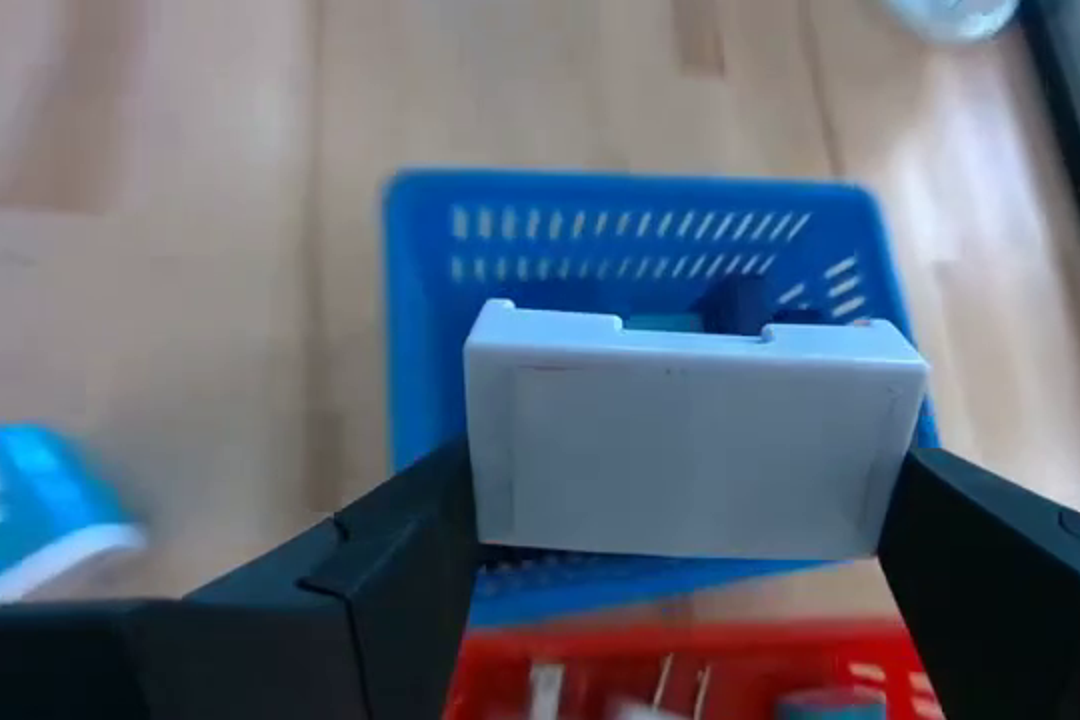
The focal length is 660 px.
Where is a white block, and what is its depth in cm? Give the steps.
Location: (673, 443)
Edges: (468, 421), (907, 447)
Span in the image = sqrt((907 - 468)**2 + (447 - 421)**2) = 440 px
True span ~ 6.0 cm
Depth = focal length * true span / span in the image = 660 * 6.0 / 440 = 9.0 cm
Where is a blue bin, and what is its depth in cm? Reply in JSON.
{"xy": [561, 241], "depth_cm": 20.5}
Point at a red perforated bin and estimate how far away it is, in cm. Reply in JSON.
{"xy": [881, 663], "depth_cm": 19.9}
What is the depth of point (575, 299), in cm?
22.8
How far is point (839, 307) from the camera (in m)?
0.221
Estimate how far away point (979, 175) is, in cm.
32.1
